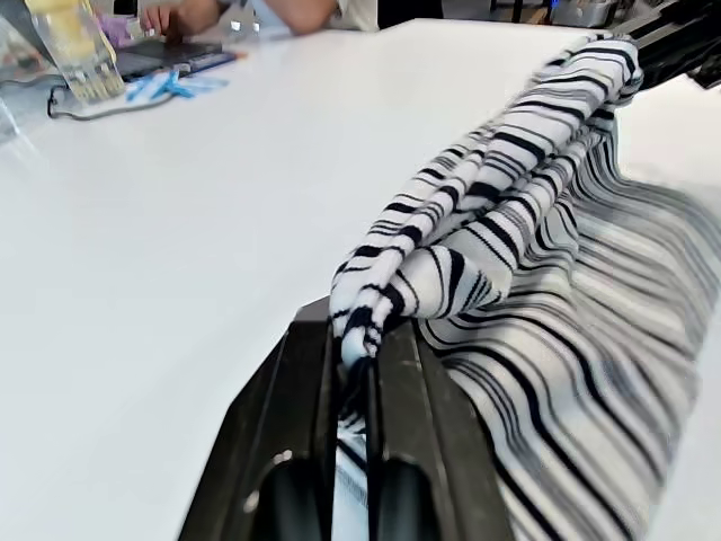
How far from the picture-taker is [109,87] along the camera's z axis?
0.569m

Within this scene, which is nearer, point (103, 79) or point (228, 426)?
point (228, 426)

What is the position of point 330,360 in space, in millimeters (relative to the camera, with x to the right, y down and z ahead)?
(-6, 13, 65)

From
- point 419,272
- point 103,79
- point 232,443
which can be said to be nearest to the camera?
point 232,443

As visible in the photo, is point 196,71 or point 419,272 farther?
point 196,71

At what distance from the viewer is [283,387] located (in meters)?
0.061

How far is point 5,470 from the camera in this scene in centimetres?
15.4

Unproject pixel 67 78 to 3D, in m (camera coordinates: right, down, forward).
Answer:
(-0.492, -0.351, 0.556)

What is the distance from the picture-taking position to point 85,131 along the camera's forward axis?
477 mm

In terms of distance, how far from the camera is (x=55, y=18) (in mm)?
502

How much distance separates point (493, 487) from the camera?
0.178 feet

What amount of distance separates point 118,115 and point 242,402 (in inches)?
24.90

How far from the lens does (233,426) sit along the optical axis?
59 millimetres

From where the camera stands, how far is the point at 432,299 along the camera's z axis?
0.078 meters

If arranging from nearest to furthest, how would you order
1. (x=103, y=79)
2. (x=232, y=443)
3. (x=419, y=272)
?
(x=232, y=443)
(x=419, y=272)
(x=103, y=79)

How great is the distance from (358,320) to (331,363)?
0.41 inches

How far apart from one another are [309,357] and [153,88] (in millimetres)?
714

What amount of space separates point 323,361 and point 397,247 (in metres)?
0.031

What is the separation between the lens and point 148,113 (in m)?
0.498

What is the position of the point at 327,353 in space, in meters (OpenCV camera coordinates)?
(-0.007, 0.012, 0.066)

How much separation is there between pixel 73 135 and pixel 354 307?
1.987 ft
